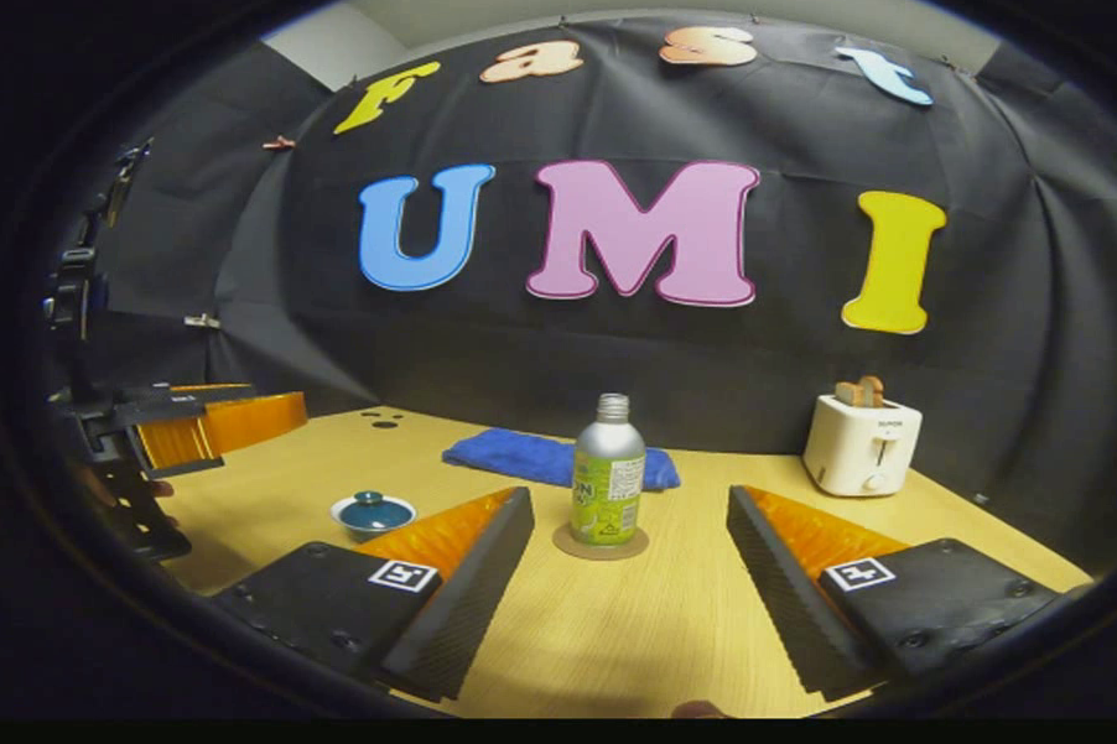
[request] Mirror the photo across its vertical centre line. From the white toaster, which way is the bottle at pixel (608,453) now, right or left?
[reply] right
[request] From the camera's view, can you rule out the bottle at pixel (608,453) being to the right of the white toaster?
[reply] yes
